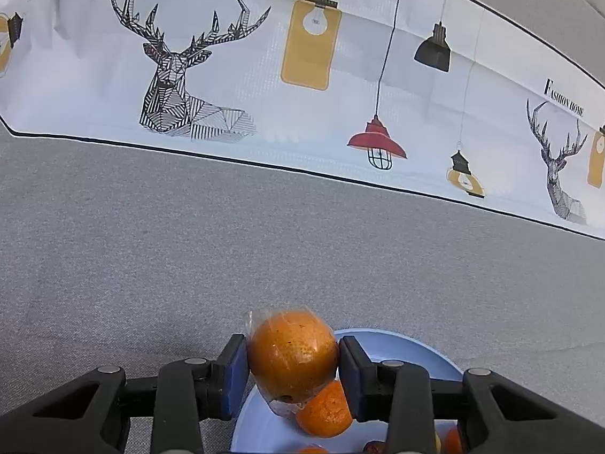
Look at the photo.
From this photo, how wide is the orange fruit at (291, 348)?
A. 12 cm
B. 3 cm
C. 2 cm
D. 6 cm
B
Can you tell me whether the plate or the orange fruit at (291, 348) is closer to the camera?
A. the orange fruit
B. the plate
A
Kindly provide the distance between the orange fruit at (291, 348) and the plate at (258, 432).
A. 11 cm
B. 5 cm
A
